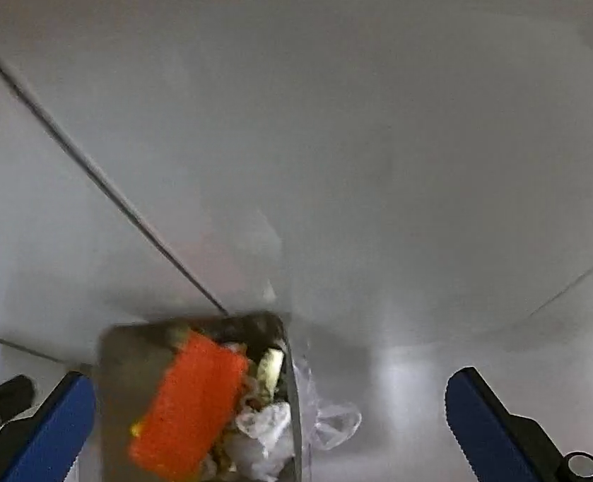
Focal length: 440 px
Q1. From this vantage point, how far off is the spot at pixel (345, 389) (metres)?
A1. 0.689 m.

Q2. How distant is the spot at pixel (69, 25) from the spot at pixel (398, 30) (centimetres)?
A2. 10.6 cm.

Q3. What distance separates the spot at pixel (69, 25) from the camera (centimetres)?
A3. 11.2 cm.

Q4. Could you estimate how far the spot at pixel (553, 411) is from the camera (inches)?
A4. 24.7 in.

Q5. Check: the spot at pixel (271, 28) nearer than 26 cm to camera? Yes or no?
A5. Yes.

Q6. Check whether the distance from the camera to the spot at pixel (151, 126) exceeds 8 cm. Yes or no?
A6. Yes.

